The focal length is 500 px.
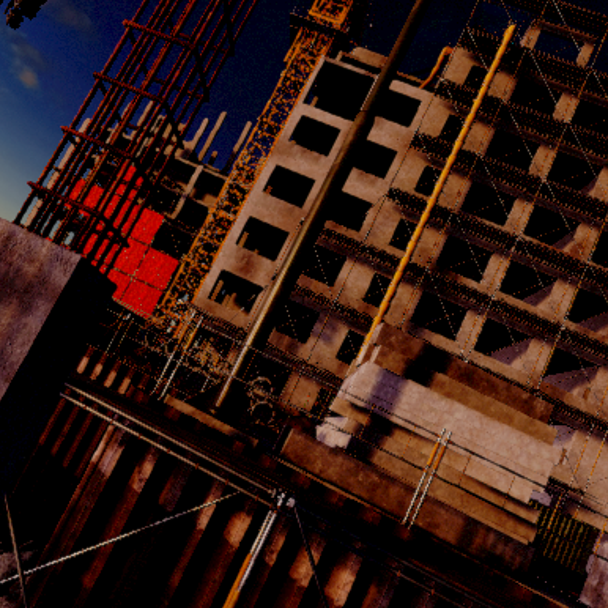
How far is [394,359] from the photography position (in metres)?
10.9

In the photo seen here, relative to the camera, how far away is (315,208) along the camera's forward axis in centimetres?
841

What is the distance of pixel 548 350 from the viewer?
31630 mm

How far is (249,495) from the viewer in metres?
5.07

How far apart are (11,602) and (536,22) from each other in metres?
42.9

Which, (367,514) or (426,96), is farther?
(426,96)

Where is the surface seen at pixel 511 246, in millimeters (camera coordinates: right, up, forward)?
(12369, 3390, 32739)

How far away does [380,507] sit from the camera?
25.6 ft

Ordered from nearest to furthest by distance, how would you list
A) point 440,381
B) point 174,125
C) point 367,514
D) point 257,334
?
point 174,125, point 367,514, point 257,334, point 440,381

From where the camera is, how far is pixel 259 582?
6342 millimetres

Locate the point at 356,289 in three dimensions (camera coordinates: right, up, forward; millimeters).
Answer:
(3102, 849, 32182)

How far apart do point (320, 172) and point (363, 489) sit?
93.4ft

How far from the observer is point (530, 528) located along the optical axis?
1014cm

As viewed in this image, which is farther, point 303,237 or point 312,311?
point 312,311

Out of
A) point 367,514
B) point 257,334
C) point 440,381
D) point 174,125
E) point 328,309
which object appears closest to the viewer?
point 174,125

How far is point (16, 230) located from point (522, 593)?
22.9ft

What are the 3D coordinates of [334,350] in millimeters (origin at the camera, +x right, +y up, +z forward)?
(1714, -2919, 31197)

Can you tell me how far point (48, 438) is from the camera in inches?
562

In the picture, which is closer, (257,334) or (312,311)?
(257,334)

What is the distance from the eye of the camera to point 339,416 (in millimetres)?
11247

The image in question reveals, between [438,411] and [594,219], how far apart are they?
28.5 meters

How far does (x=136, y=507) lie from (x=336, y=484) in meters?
3.15

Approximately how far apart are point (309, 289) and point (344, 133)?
38.1ft
